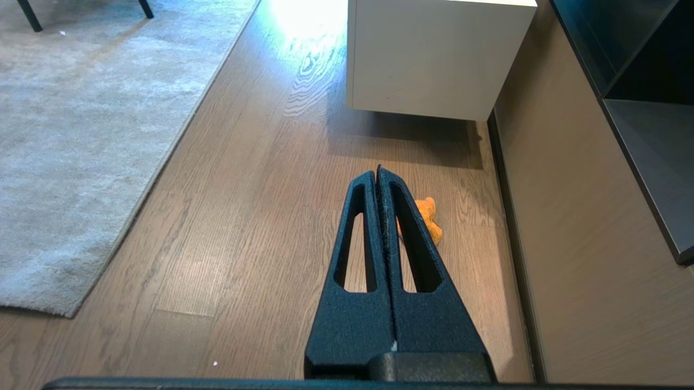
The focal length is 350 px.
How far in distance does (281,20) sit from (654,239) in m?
1.428

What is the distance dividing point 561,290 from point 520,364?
0.180 m

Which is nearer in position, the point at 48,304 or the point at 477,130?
the point at 48,304

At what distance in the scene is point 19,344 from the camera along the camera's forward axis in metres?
0.673

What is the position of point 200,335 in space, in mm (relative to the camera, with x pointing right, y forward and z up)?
(-289, 690, -282)

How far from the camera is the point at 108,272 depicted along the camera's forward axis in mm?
763

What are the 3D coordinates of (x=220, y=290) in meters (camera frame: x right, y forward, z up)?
(-0.268, 0.745, -0.207)

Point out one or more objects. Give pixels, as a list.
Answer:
- cloth [428,216]

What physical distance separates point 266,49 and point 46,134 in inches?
29.12

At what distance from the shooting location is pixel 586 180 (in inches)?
22.26

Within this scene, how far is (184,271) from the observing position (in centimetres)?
76.9

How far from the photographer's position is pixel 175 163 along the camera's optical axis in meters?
0.954

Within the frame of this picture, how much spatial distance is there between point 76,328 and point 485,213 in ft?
3.096

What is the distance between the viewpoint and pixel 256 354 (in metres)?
0.672

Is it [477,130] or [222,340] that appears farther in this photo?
[477,130]

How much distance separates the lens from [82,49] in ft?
4.131

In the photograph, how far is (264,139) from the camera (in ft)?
3.354

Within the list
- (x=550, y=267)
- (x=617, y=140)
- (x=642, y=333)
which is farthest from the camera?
(x=550, y=267)
